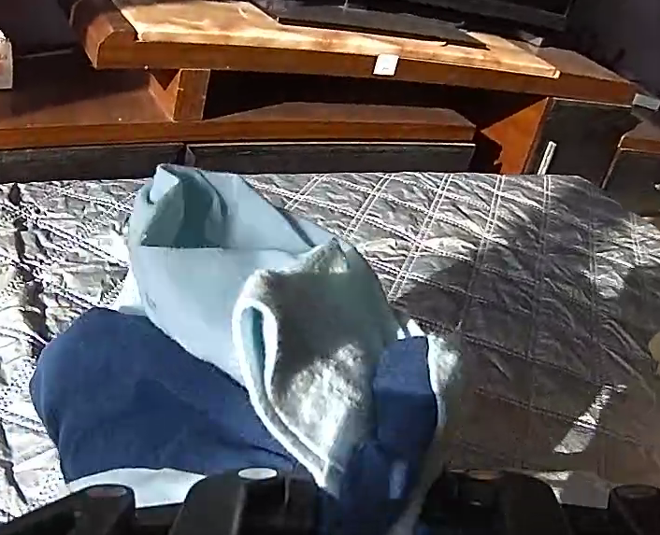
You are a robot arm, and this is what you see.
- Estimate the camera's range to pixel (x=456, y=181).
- 0.663 metres.
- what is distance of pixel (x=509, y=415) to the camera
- 0.392 metres.
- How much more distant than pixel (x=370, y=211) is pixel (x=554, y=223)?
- 0.087 metres.
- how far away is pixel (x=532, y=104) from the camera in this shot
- 1.368 metres.
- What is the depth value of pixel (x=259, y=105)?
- 1.099 metres.
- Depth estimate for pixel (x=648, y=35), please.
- 1.900 metres.
